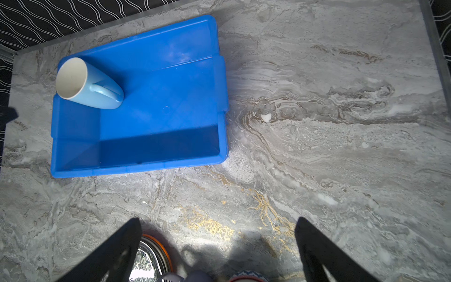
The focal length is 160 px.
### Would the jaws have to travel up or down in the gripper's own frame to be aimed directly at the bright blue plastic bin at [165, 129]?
Down

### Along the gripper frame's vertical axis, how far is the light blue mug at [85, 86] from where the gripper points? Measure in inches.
Up: 1.2 inches

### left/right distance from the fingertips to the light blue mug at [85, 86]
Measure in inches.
Left: 10.0 inches

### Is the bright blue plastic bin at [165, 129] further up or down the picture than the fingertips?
Up

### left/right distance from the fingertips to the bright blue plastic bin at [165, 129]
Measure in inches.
Left: 4.7 inches

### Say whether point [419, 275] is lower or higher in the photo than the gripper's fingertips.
Lower

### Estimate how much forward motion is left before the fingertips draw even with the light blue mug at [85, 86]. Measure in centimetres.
25.8 centimetres

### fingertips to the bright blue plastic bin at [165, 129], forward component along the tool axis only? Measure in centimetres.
28.0 centimetres

